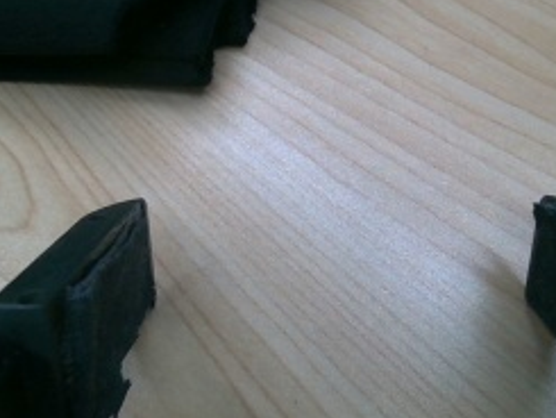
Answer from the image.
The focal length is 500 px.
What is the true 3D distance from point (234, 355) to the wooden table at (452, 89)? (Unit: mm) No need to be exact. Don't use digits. eighty-six millimetres
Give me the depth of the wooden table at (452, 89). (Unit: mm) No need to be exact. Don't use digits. one hundred twenty-seven millimetres
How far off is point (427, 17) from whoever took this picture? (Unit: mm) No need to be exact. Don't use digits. one hundred thirty-nine millimetres
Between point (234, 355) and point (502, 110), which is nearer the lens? point (234, 355)
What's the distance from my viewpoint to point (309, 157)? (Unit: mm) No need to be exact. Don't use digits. one hundred eighteen millimetres
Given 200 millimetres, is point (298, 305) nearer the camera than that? yep
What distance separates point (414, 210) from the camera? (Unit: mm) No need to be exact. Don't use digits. one hundred eleven millimetres
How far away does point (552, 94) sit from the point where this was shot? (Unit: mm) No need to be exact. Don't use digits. one hundred twenty-five millimetres
